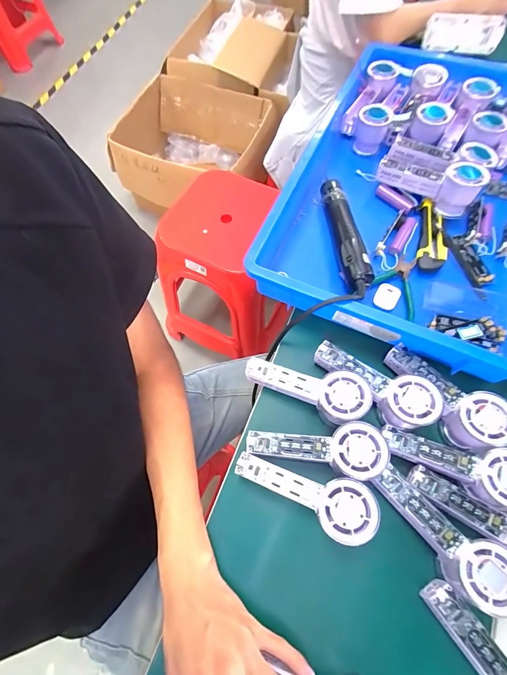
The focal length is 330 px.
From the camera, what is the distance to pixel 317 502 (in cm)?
33.7

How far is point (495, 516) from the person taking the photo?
0.341m

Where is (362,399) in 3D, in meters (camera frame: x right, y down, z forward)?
(0.121, 0.070, 0.373)

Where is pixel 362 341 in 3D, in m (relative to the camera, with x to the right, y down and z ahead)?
(0.150, 0.006, 0.465)

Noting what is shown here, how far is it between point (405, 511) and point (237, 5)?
7.770 feet

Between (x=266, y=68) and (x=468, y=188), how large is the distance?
5.702 feet

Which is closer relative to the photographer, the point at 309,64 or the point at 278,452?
the point at 278,452

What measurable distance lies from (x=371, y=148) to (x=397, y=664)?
2.368ft

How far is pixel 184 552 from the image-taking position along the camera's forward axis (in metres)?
0.327

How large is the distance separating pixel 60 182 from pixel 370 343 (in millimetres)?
393

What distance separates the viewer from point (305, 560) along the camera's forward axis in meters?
0.387

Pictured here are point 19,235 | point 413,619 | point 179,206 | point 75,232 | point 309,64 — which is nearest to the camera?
point 19,235

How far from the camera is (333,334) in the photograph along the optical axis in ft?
1.551

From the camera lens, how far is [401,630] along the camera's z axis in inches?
13.42

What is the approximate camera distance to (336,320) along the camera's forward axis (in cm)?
46.2

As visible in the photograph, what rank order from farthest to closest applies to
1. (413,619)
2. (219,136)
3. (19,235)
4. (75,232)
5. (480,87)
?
(219,136) → (480,87) → (413,619) → (75,232) → (19,235)

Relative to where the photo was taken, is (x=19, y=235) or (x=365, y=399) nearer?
(x=19, y=235)

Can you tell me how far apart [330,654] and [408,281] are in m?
0.461

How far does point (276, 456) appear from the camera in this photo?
1.220 feet

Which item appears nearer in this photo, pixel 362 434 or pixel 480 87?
pixel 362 434

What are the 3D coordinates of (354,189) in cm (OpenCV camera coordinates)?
(17.5, -25.5, 59.0)

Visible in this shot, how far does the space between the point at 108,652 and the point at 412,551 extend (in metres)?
0.426

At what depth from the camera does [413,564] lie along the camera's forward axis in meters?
0.361
